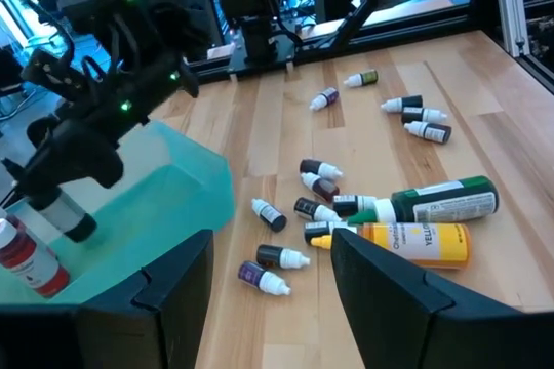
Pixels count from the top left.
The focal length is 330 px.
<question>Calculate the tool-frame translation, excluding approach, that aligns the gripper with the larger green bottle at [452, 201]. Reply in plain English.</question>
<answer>The gripper should go 0.163 m to the right and 0.049 m down.</answer>
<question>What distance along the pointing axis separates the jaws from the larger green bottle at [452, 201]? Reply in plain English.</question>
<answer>Looks like 0.158 m.</answer>
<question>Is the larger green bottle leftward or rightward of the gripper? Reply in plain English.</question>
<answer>Going by the photo, right.</answer>
